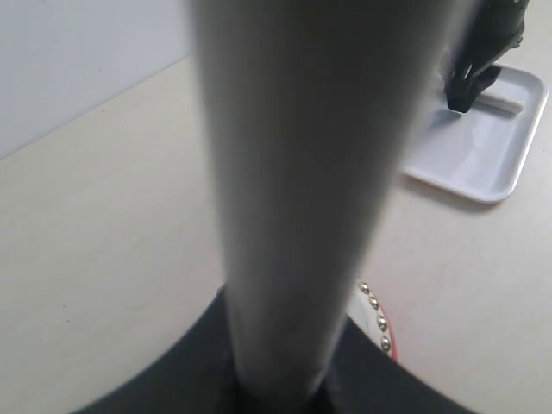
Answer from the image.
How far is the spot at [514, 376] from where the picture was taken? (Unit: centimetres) 33.9 centimetres
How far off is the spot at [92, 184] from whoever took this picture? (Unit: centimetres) 49.9 centimetres
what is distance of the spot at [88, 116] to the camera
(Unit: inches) 22.1 inches
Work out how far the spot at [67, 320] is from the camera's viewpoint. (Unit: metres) 0.411 metres
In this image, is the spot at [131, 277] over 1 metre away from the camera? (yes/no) No
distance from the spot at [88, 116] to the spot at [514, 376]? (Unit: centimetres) 54.4 centimetres
